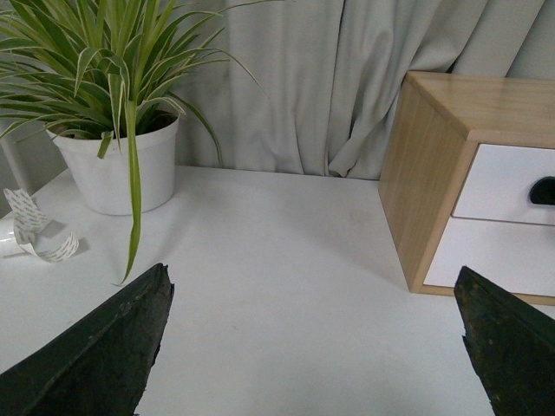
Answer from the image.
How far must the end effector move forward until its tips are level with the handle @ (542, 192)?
20.9 centimeters.

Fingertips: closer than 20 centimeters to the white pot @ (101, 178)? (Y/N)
N.

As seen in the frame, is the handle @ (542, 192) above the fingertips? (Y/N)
Y.

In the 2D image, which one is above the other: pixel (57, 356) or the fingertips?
The fingertips.

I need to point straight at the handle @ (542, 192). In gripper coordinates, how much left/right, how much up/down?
23.9 centimeters right, 7.8 centimeters down.

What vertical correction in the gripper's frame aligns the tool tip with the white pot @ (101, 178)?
12.5 centimeters down.

